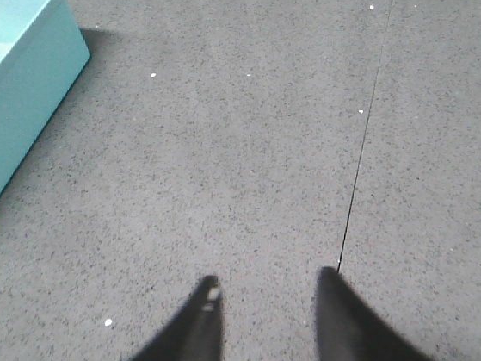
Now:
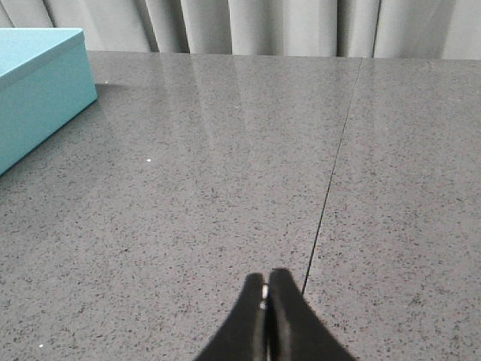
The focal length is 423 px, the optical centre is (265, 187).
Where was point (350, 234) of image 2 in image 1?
[370, 278]
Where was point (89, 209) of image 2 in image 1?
[107, 232]
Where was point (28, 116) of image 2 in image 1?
[23, 112]
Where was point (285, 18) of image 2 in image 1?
out of view
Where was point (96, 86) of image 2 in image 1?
[86, 36]
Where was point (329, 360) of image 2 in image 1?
on the gripper
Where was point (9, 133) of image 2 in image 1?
[7, 137]
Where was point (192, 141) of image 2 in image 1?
[202, 132]
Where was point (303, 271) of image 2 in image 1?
hidden
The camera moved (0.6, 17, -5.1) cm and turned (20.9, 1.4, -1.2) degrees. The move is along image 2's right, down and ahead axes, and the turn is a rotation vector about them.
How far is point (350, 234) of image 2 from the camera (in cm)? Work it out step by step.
Match in image 1: (370, 278)
Lens distortion: small
Corrected for the turn = (370, 278) rotated by (-20.9, -1.4, 1.2) degrees = (371, 463)
Shift in y = 463 − 234 = 229 px
Pixels from centre = 463 − 187 = 276 px
Depth = (focal length × move down − pixels from centre × move ahead) / shift = (423 × 17 − 276 × (-5.1)) / 229 = (7191 − (-1407.6)) / 229 = 8598.6 / 229 = 37.5 cm
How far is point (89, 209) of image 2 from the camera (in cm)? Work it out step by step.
Match in image 1: (107, 232)
Lens distortion: small
Corrected for the turn = (107, 232) rotated by (-20.9, -1.4, 1.2) degrees = (73, 400)
Shift in y = 400 − 209 = 191 px
Pixels from centre = 400 − 187 = 213 px
Depth = (focal length × move down − pixels from centre × move ahead) / shift = (423 × 17 − 213 × (-5.1)) / 191 = (7191 − (-1086.3)) / 191 = 8277.3 / 191 = 43.3 cm
